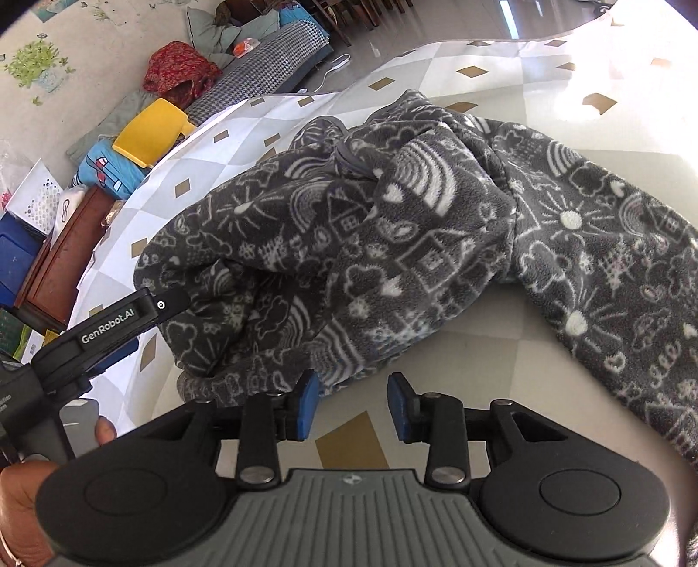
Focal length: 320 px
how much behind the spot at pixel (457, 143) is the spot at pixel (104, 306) About 38.2 centimetres.
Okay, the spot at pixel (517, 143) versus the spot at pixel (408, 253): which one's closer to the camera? The spot at pixel (408, 253).
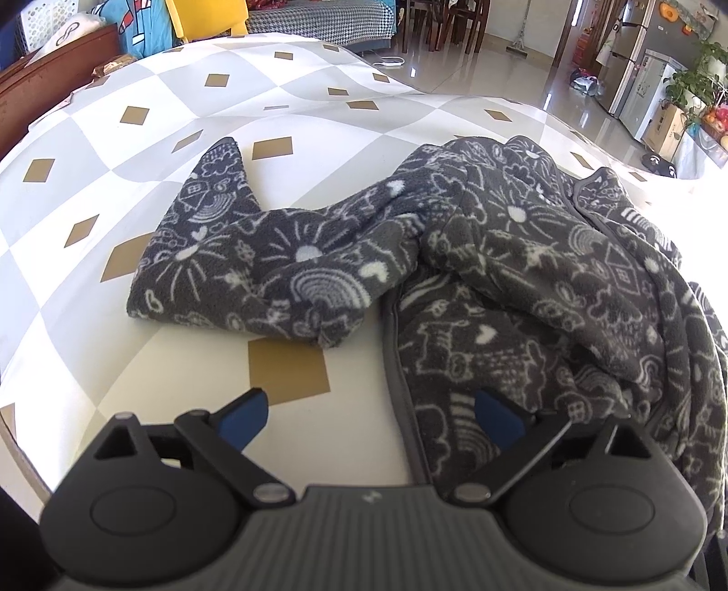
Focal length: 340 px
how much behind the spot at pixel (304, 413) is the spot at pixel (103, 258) About 5.3 centimetres.
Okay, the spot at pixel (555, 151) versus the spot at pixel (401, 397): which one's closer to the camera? The spot at pixel (401, 397).
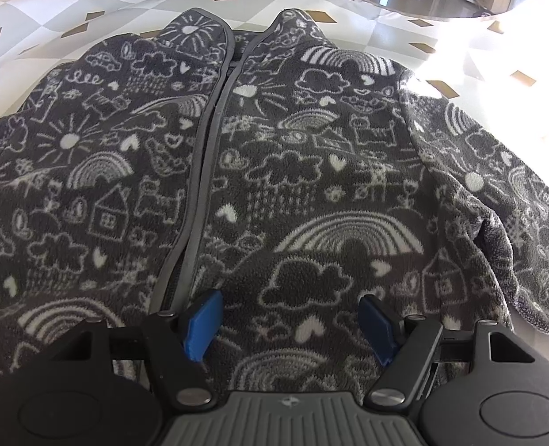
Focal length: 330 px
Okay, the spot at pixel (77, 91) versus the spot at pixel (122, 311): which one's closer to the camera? The spot at pixel (122, 311).
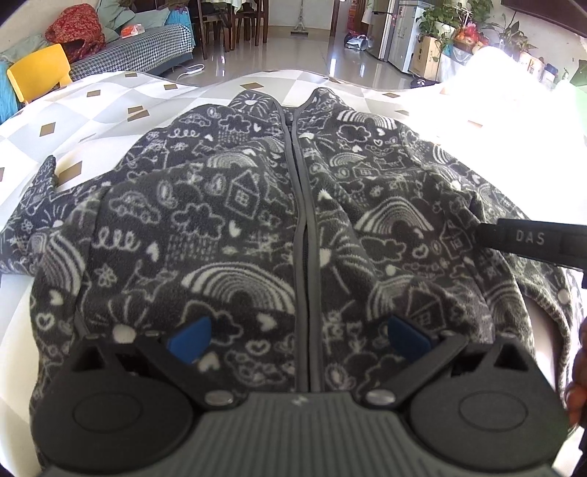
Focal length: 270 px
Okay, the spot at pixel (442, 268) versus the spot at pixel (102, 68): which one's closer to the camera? The spot at pixel (442, 268).
